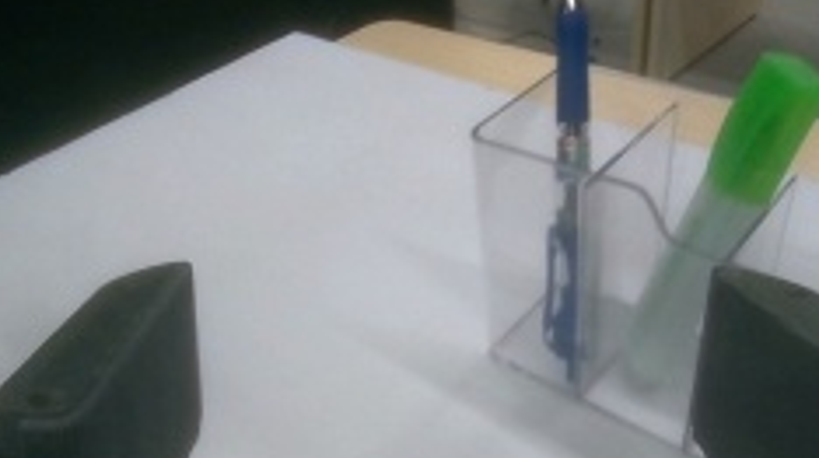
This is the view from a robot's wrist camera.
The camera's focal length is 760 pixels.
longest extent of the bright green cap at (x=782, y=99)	43 millimetres
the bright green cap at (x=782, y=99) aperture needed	20 millimetres
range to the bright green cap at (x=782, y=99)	213 millimetres
